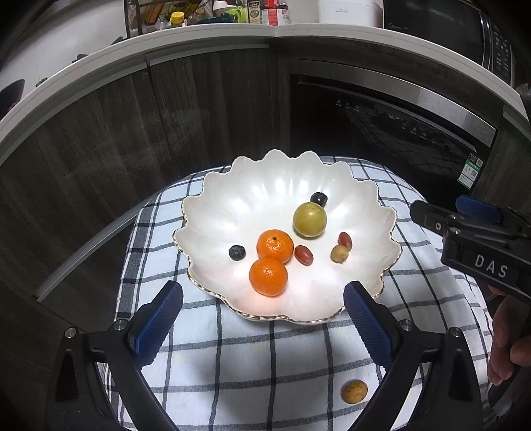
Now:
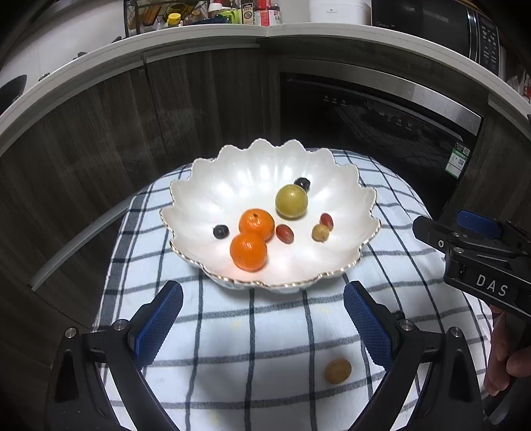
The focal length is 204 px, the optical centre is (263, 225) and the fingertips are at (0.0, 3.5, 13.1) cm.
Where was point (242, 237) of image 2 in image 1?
[262, 264]
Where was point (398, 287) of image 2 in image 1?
[413, 307]
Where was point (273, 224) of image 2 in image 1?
[292, 246]
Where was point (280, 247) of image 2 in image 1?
[299, 269]
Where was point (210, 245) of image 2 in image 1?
[227, 269]
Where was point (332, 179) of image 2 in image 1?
[350, 195]
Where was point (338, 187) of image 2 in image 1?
[356, 204]
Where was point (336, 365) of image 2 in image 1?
[354, 387]
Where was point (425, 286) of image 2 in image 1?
[438, 305]
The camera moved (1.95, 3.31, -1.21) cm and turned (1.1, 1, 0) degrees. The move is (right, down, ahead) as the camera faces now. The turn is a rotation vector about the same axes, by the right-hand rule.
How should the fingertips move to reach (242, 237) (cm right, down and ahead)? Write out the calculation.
Match in image 1: (262, 264)
Lens distortion: small
With the camera's turn undone = (262, 264) rotated by (-1.1, -1, 0) degrees = (258, 268)
Parallax in y = 268 − 237 = 31 px
Pixels from centre = 268 − 225 = 43 px
Depth = (focal length × move down − pixels from centre × move ahead) / parallax = (204 × 3.31 − 43 × (-1.21)) / 31 = (675.24 − (-52.03)) / 31 = 727.27 / 31 = 23.5 cm
Right of the camera = (x − centre x) × depth / focal length = (242 − 263) × 23.5 / 204 = -2.4 cm
Down from the camera = (y − centre y) × depth / focal length = (237 − 225) × 23.5 / 204 = 1.4 cm
Offset = (right, down, depth) − fingertips = (-2.4, 1.4, 23.5) − (0.0, 3.5, 13.1) = (-2.4, -2.1, 10.4) cm
Would closing now pinch that exact spot? no
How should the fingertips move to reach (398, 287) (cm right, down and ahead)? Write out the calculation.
Match in image 1: (413, 307)
Lens distortion: too large to triangulate
Estimated depth ≈ 21.6 cm
Right of the camera ≈ 17.8 cm
Down from the camera ≈ 8.1 cm
Offset = (right, down, depth) − fingertips = (17.8, 8.1, 21.6) − (0.0, 3.5, 13.1) = (17.8, 4.6, 8.5) cm
Would closing now pinch that exact spot? no
